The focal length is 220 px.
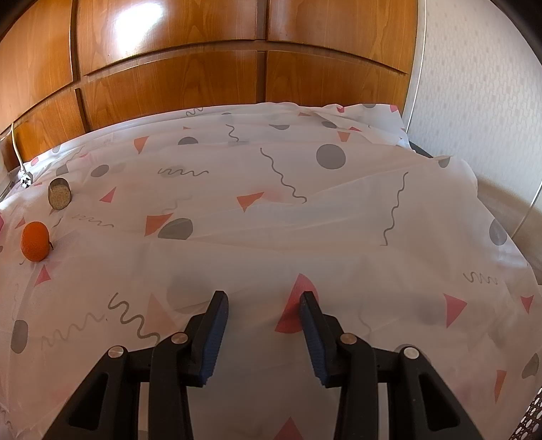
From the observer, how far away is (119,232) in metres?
0.156

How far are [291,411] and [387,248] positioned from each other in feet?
0.435

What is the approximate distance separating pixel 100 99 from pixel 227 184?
1.264ft

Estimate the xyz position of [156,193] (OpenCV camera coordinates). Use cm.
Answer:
(-11.7, -2.9, 20.2)

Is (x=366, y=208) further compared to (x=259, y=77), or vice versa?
(x=259, y=77)

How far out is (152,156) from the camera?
26.2cm

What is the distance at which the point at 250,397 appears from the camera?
0.076 m

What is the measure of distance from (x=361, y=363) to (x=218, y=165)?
233 millimetres

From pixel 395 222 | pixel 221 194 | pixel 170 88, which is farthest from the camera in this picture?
pixel 170 88

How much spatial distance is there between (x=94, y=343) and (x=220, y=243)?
11.3cm

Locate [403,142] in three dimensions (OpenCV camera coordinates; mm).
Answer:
(264, -159, 359)

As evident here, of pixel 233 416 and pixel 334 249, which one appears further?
pixel 334 249

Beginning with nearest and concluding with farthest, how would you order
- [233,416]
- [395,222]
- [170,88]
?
[233,416] → [395,222] → [170,88]

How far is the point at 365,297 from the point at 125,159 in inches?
13.13

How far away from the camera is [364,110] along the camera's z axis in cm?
35.3

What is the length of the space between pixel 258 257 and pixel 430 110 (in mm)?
565

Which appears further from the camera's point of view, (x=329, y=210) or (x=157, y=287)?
(x=329, y=210)

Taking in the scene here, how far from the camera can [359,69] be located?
37.8 centimetres

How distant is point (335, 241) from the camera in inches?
6.11

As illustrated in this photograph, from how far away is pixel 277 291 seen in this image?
121mm

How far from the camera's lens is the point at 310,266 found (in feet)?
0.441

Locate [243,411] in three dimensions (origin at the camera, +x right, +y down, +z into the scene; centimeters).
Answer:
(-1.2, 8.6, 7.0)

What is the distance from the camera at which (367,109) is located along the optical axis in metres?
0.347
